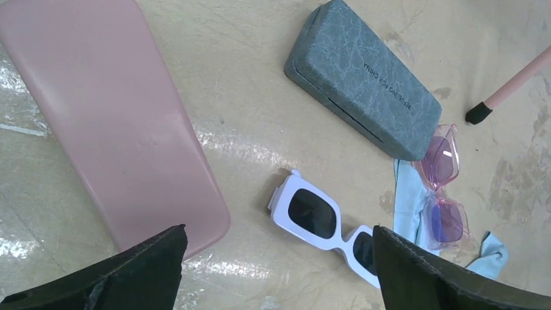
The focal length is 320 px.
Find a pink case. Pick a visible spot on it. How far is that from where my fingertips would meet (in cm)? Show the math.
Where the fingertips would meet: at (278, 231), depth ~ 14.8 cm
Pink case: at (111, 117), depth ~ 17.5 cm
Ahead = object depth - fingertip depth = 17.5 - 14.8 = 2.7 cm
Right of the fingertips ~ -9.5 cm
Down from the fingertips ~ -5.9 cm
Straight-line distance = sqrt(ahead**2 + right**2 + down**2) = sqrt(2.7**2 + (-9.5)**2 + (-5.9)**2) = 11.5 cm
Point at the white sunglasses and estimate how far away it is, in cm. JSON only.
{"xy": [314, 213], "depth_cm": 26.0}
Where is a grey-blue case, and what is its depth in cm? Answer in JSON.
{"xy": [362, 81], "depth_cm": 26.0}
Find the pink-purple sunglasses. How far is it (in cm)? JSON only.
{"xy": [448, 222], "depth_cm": 35.6}
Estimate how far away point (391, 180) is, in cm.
33.7
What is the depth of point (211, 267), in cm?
24.3
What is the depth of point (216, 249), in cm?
24.3
